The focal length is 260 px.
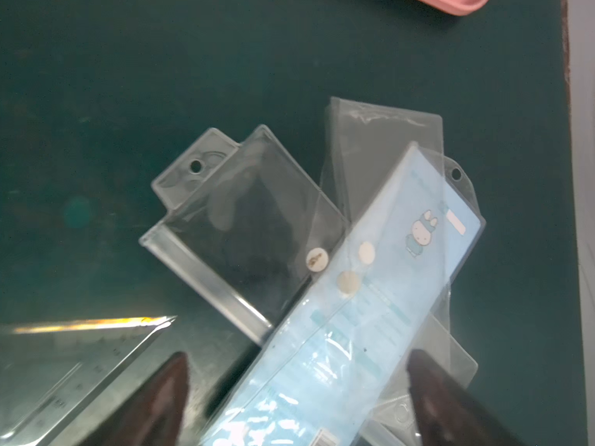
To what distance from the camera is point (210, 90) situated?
0.147 m

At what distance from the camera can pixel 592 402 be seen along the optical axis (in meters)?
0.254

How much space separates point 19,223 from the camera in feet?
0.395

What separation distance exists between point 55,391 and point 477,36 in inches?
13.88

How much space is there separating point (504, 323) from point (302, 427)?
0.601ft

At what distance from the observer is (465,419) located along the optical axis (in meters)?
0.068

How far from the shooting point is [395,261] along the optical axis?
0.173 metres

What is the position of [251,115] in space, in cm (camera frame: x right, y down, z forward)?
(-2.7, -6.0, 15.4)

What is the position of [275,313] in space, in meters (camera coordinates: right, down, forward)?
(-0.013, 0.051, 0.157)

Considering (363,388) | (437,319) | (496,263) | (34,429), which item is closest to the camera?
(34,429)

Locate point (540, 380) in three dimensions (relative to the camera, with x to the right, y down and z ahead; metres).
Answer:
(0.211, 0.128, 0.229)

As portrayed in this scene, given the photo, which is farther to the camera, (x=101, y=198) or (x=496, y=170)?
(x=496, y=170)

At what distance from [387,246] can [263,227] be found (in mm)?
82

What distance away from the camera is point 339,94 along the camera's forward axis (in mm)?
173

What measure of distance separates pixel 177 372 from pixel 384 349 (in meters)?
0.128

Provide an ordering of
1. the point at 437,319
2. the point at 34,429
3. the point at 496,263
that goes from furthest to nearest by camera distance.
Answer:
the point at 496,263 → the point at 437,319 → the point at 34,429

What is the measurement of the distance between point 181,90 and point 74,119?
0.174 ft

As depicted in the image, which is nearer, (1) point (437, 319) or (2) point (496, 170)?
(1) point (437, 319)

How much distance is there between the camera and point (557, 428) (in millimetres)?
234

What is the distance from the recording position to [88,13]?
0.425 feet

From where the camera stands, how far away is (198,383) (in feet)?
0.471

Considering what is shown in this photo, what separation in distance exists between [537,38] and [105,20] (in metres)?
0.341

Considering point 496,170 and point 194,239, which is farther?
point 496,170
